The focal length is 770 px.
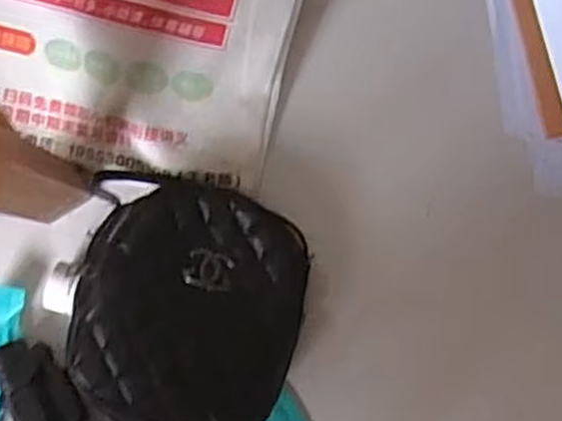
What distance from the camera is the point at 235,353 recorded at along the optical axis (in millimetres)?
599

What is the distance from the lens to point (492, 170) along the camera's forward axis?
2.199 feet

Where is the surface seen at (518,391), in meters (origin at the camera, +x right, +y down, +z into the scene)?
(0.208, 0.159, 0.675)

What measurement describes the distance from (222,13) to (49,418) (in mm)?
343

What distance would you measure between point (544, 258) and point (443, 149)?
129 mm

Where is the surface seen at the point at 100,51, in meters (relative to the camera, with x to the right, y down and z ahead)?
(-0.145, -0.128, 0.616)

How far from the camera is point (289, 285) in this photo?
24.35 inches

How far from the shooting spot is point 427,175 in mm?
678

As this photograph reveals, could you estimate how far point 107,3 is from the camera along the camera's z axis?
60.3 centimetres

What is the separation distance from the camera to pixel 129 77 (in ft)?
2.008

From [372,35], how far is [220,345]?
0.968ft

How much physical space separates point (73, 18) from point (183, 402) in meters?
0.314

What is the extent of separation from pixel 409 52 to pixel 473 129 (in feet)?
0.286

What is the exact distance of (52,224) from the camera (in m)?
0.653

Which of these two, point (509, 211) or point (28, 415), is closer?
point (28, 415)

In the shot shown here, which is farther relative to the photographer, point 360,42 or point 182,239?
point 360,42

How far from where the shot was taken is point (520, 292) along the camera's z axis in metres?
0.676

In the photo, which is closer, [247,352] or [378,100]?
[247,352]

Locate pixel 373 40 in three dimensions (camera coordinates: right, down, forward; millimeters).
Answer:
(81, -148, 667)

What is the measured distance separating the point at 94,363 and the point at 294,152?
0.797 ft

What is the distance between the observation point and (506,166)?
66.6cm
